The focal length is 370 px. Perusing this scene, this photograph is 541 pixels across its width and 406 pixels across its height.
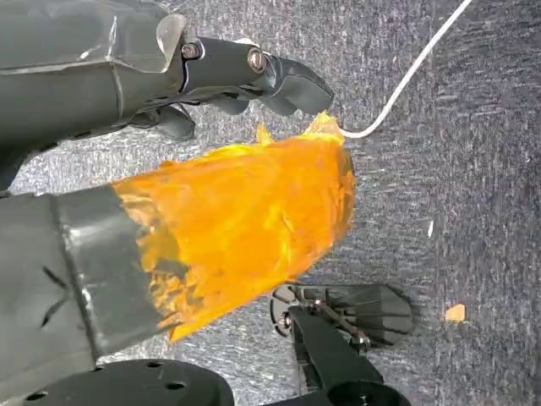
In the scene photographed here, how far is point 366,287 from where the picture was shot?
615 millimetres

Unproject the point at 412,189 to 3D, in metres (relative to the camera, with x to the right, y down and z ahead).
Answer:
(0.221, -0.022, 0.596)

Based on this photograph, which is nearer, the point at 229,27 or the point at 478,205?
the point at 478,205

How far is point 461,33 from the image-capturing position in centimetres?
57.5

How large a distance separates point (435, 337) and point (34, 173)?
110.0 centimetres

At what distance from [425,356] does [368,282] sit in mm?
135

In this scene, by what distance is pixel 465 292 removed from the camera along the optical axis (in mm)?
562

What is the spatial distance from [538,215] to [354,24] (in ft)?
1.327

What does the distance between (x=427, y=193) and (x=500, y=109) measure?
0.150 m

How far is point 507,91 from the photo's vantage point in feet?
1.803

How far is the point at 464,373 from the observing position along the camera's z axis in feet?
1.841

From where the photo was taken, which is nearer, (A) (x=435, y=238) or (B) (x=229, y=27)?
(A) (x=435, y=238)

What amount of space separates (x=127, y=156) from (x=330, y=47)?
1.735ft

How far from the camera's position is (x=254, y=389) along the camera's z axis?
720mm

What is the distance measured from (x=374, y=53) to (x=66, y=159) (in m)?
0.830

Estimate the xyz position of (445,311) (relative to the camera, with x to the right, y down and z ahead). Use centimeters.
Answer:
(26.0, 16.3, 57.2)

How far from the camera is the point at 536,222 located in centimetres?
53.1

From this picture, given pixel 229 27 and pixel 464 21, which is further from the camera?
pixel 229 27

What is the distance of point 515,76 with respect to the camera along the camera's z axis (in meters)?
0.547

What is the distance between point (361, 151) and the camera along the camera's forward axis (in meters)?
0.632

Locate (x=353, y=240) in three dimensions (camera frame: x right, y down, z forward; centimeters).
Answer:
(13.8, 6.3, 63.2)
